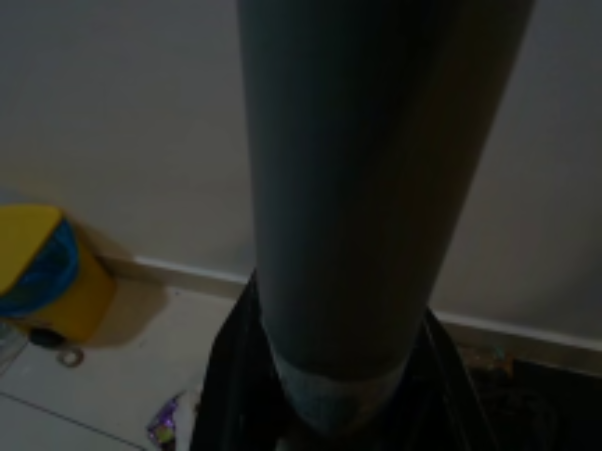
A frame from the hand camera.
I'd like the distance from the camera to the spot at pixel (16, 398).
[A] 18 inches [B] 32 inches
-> B
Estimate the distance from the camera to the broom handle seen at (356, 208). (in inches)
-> 2 inches
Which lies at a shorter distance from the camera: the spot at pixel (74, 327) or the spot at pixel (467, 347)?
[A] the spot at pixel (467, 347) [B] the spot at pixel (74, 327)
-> A
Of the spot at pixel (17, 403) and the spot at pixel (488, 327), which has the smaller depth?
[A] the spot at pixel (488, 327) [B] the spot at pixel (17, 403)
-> A
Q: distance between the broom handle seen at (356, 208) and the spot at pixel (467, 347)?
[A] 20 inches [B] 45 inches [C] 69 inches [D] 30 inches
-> D
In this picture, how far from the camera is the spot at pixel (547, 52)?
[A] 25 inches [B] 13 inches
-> B
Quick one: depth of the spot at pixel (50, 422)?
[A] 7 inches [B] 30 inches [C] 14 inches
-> B
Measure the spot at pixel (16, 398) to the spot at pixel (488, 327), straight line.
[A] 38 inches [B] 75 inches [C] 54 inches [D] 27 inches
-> A
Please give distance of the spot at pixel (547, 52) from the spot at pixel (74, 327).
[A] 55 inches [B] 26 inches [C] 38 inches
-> C
